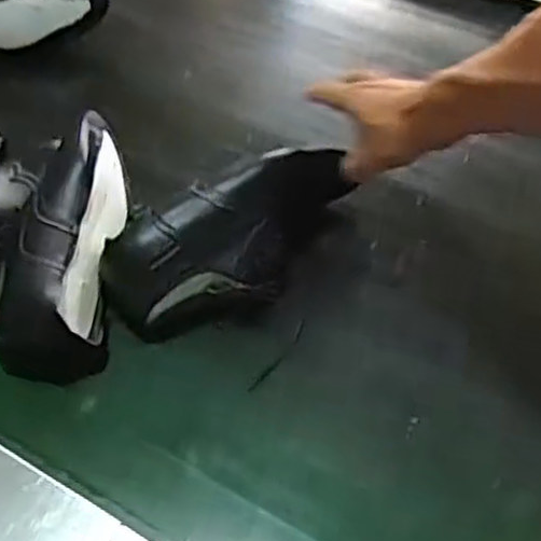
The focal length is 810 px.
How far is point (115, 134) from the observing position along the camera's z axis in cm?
84.0

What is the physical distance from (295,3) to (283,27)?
0.043 metres

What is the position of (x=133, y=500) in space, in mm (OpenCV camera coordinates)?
(-108, 182, 628)

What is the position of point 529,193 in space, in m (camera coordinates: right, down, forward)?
(0.251, -0.074, 0.802)

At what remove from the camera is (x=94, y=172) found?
2.436ft

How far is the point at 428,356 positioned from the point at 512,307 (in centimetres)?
9.1

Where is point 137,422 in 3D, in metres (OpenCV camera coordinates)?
(-0.111, 0.127, 0.664)

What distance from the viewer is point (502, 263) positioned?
29.93 inches

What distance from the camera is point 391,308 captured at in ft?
2.416

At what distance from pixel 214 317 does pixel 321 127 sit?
277 millimetres

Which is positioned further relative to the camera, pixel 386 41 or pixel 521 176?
pixel 386 41

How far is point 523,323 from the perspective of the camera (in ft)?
2.353

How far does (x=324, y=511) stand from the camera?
2.024 ft

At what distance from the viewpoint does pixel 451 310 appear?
73.2cm

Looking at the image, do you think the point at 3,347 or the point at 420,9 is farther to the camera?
the point at 420,9

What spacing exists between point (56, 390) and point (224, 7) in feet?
1.899

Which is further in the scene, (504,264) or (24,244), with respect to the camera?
(504,264)

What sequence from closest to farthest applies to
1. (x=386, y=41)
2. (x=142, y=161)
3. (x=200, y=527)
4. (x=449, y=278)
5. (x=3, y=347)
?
(x=200, y=527) < (x=3, y=347) < (x=449, y=278) < (x=142, y=161) < (x=386, y=41)

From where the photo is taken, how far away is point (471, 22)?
3.254 ft

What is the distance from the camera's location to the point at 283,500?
62.2 centimetres

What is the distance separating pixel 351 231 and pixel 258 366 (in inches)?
6.77

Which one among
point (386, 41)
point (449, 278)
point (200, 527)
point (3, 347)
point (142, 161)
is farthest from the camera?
point (386, 41)

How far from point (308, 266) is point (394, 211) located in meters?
0.119
